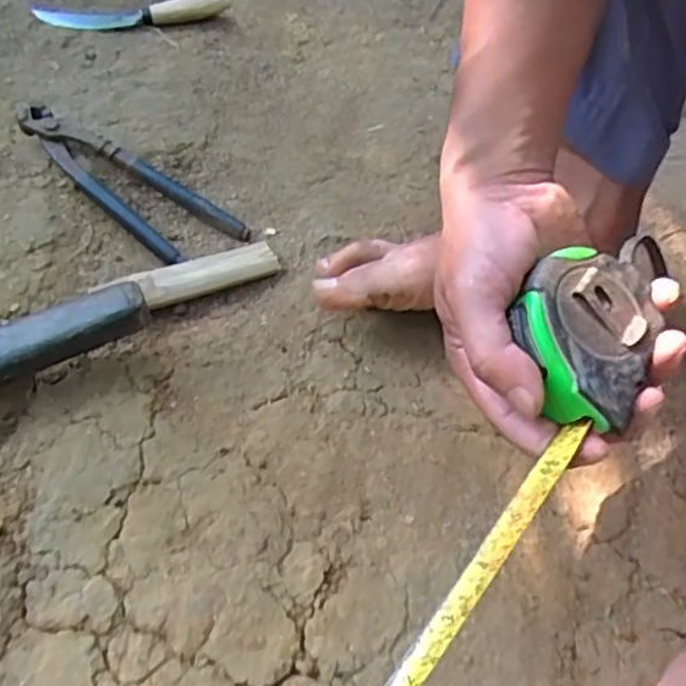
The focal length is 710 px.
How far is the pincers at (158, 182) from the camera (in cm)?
57.9
